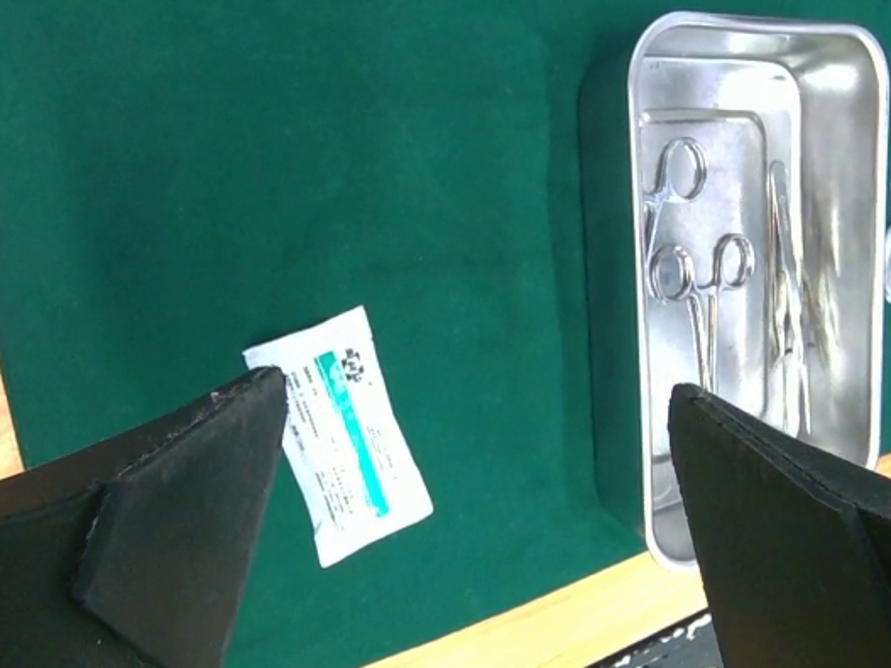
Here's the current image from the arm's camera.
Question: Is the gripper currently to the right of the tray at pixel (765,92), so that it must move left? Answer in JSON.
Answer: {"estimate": false}

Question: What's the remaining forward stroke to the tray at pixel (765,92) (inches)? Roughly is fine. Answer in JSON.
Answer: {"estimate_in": 9}

